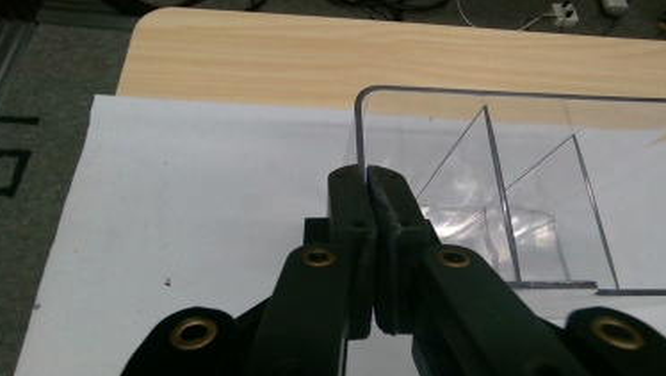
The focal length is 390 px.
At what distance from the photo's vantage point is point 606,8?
120.9 cm

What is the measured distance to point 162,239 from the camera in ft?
0.648

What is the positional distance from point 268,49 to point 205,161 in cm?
10.7

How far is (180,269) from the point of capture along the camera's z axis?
19.2 centimetres

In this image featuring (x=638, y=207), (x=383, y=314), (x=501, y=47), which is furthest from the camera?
(x=501, y=47)

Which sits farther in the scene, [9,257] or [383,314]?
[9,257]

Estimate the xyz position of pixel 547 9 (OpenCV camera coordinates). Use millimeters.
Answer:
(676, -561, 1215)

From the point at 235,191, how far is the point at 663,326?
23.8cm

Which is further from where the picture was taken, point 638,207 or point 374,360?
point 638,207

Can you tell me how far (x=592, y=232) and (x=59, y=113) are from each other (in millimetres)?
1096

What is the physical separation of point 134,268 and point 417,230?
0.531ft

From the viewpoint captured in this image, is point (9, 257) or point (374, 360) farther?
point (9, 257)

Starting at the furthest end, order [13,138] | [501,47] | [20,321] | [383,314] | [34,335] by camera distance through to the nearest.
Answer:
[13,138], [20,321], [501,47], [34,335], [383,314]

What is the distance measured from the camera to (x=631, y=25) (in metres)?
1.211

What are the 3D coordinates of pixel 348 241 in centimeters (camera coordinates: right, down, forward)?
(0.3, 1.2, 8.4)

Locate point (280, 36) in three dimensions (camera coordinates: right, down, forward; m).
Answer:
(-0.038, -0.110, 0.284)

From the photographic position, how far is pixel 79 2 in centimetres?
106.1

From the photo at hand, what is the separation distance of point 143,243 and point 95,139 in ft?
0.227

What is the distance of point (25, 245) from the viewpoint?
2.641 ft

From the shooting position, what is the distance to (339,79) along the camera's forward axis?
10.67 inches

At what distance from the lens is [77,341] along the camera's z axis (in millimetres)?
176

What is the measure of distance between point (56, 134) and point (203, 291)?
94.6cm

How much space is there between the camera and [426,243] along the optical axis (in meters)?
0.083
